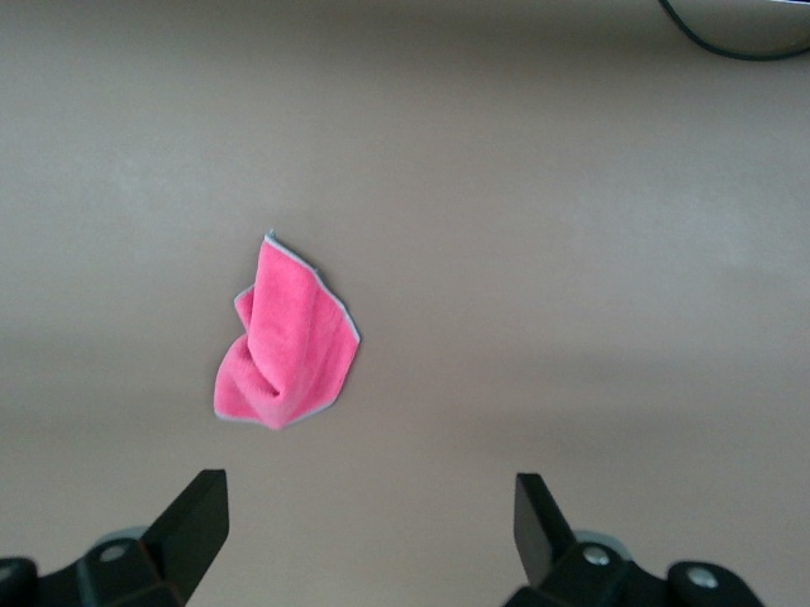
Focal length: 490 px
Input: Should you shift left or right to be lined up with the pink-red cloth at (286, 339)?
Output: Left
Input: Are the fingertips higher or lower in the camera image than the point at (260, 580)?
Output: Higher
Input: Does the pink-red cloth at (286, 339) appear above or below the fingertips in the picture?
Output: Above
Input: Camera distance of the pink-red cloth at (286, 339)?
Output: 19.8 in
